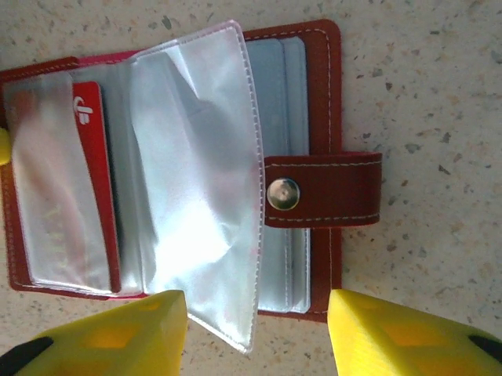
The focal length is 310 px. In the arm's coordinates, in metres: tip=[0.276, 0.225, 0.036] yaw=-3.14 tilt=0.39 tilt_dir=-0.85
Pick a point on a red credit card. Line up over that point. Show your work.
Red credit card: at (88, 101)
Where the gripper would land: (269, 279)
Offset right in the image ~ -0.072 m
Offset up in the image ~ 0.065 m
Image right, in the arm's axes = (cos(yaw), sin(yaw)) = (cos(-3.14), sin(-3.14)) = (-1.000, -0.002)
Image up, in the arm's axes = (-sin(yaw), cos(yaw)) = (0.002, -1.000)
Move = offset right * image right + offset up * image up = -0.072 * (-1.000, -0.002) + 0.065 * (0.002, -1.000) = (0.072, -0.065) m
New position = tip + move = (0.276, 0.225) + (0.072, -0.065) = (0.348, 0.160) m
Length of the move = sqrt(0.072**2 + (-0.065)**2) = 0.097 m
Lined up before the move (within 0.02 m)? 0.097 >= 0.02, so no
